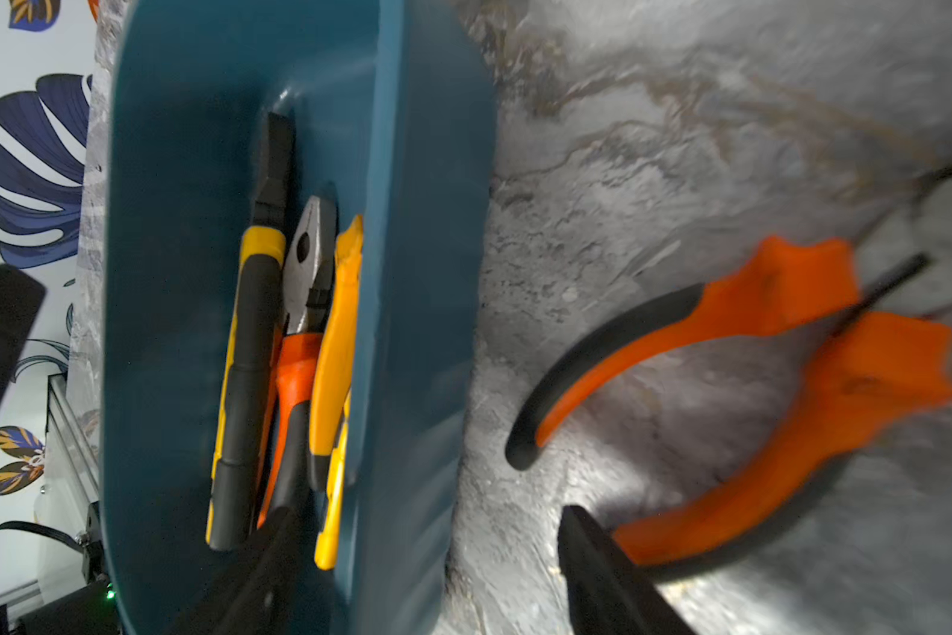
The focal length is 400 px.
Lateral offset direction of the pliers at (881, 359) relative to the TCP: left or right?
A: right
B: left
A
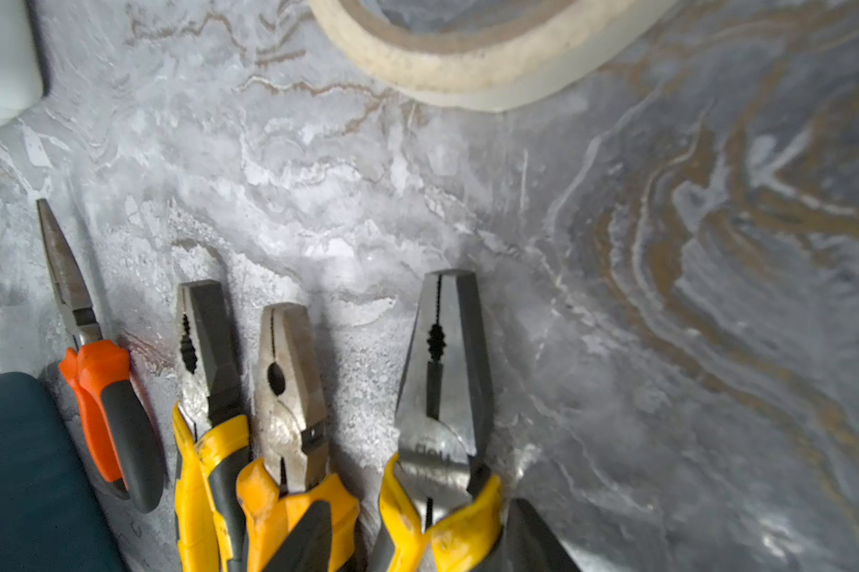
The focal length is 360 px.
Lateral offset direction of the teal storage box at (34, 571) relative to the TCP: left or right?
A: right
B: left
B
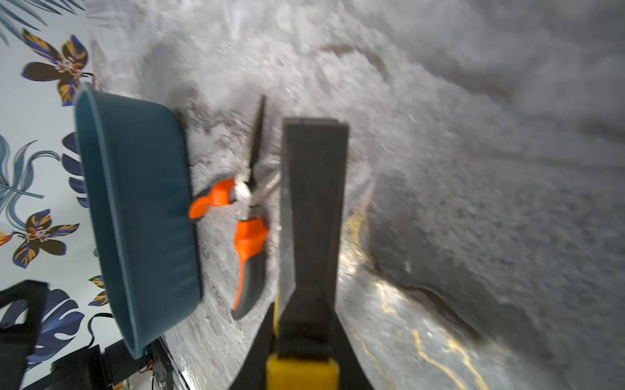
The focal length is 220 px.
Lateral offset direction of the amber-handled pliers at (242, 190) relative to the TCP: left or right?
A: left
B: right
A
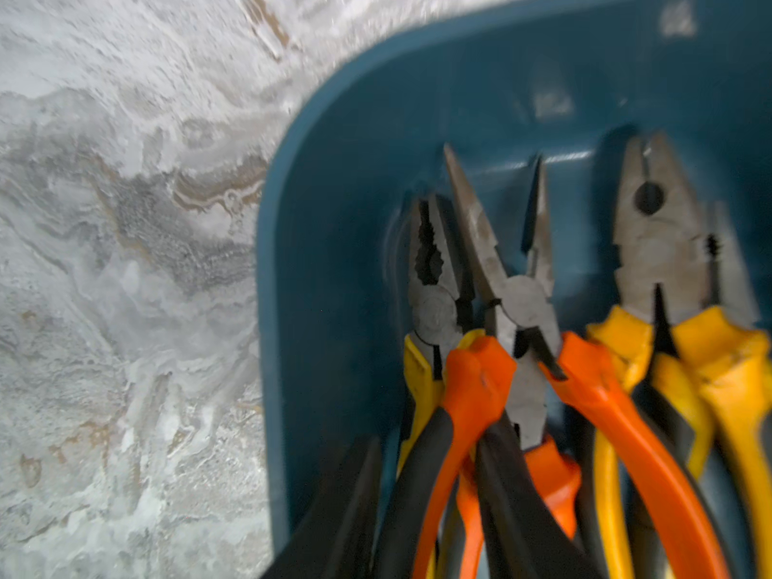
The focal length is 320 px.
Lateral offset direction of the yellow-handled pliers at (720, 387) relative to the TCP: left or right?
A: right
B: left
A
